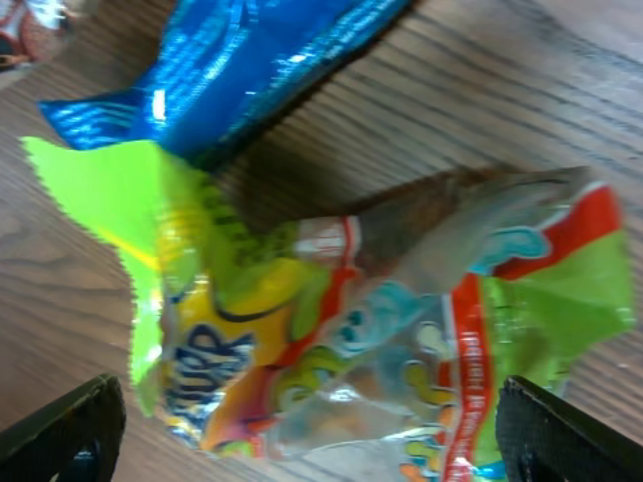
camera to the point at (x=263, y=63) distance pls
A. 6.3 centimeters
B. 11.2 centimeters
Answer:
B
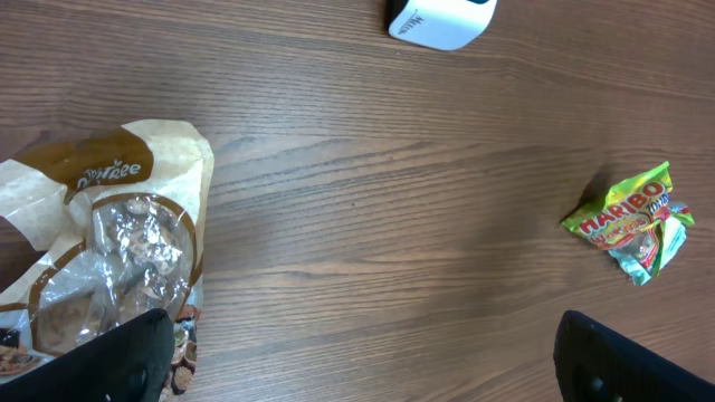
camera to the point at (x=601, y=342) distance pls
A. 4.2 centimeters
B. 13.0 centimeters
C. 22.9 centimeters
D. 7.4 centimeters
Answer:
D
